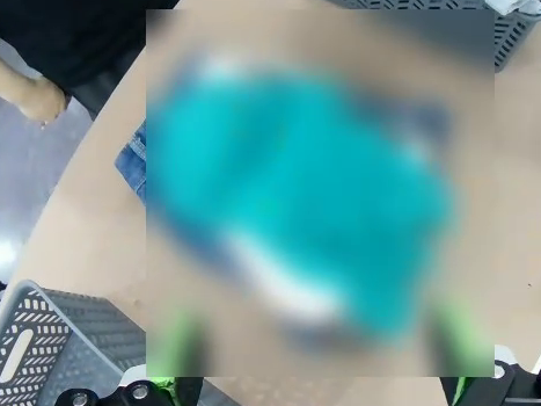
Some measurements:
[request] Which is farther away in this picture, the surface at column 269, row 230 or the surface at column 117, row 314?
[reply] the surface at column 117, row 314
[request] How far back from the lens is the surface at column 153, row 375? No need to be exact.
[reply] 0.11 m
[request] Guess how far the surface at column 23, row 130 is from the lens. No need to be exact.
[reply] 1.61 m
